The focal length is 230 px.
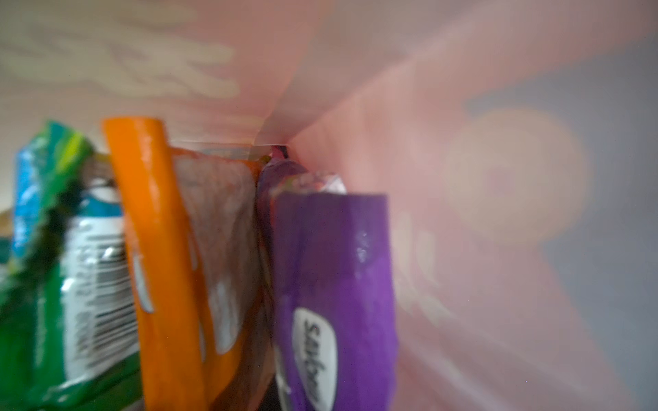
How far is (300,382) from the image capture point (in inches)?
2.37

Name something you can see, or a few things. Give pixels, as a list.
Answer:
- purple packet [334, 285]

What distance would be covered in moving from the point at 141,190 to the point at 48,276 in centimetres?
2.8

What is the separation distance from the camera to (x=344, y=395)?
5.5 cm

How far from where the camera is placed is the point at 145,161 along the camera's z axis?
5.6cm

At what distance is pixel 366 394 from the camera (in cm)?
5.4

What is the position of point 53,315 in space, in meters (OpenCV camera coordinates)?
(-0.063, 0.021, 0.054)

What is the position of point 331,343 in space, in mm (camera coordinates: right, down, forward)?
(3, 29, 56)

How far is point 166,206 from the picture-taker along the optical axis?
58mm

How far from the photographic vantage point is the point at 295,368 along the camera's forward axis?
6.1cm

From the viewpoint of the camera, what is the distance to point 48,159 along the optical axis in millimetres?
54

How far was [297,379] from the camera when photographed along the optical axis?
6.0 centimetres
